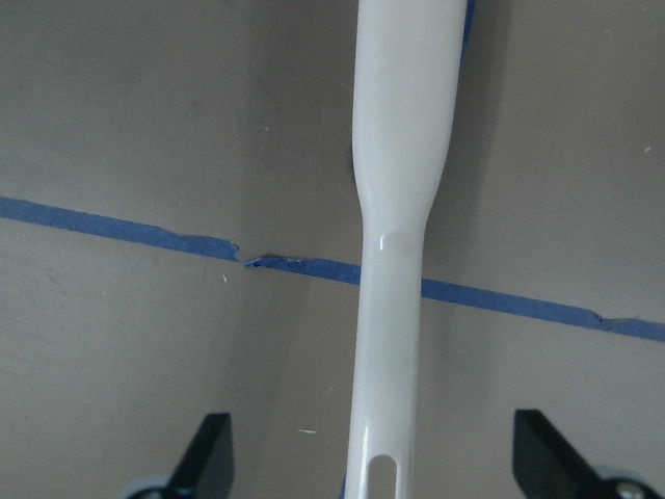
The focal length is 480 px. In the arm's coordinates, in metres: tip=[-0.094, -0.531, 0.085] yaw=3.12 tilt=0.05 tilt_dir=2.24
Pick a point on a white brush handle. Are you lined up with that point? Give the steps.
White brush handle: at (409, 38)
Spot straight below the gripper: (367, 410)
Error right in the image ≈ 0.017 m
Error up in the image ≈ 0.131 m
Image right, in the arm's axes = (cos(yaw), sin(yaw)) = (cos(3.12), sin(3.12)) = (-1.000, 0.022)
Image up, in the arm's axes = (-sin(yaw), cos(yaw)) = (-0.022, -1.000)
Move = error right × image right + error up × image up = 0.017 × (-1.000, 0.022) + 0.131 × (-0.022, -1.000) = (-0.020, -0.131) m
New position = tip + move = (-0.094, -0.531) + (-0.020, -0.131) = (-0.114, -0.662) m
Distance to move = √((-0.020)² + (-0.131)²) = 0.133 m
Lined up (within 0.02 m)? 0.133 ≥ 0.02, so no
